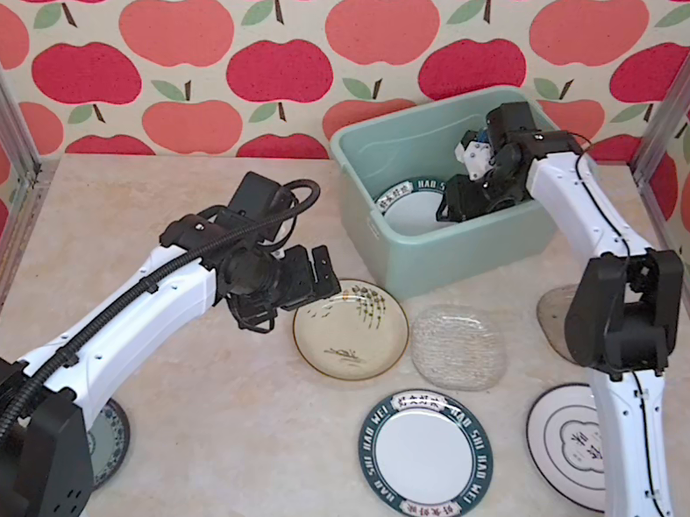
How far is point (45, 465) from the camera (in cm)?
44.2
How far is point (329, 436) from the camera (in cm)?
90.3
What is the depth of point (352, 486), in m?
0.855
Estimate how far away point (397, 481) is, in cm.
85.0
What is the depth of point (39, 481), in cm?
44.9
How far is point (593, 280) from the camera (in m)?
0.643
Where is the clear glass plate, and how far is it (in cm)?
(460, 348), 98.8 cm
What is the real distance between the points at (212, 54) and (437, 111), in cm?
39.3
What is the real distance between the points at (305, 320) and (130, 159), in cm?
49.7
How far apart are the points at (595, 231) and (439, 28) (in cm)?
51.4
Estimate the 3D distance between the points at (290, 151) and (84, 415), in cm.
84.8
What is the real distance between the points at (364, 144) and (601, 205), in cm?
42.1
